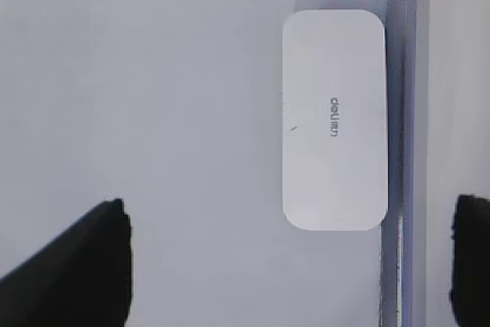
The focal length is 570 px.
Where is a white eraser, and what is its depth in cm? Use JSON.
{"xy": [333, 48], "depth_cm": 37.5}
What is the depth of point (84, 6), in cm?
38.8
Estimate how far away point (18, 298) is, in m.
0.080
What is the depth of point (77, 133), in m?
0.380
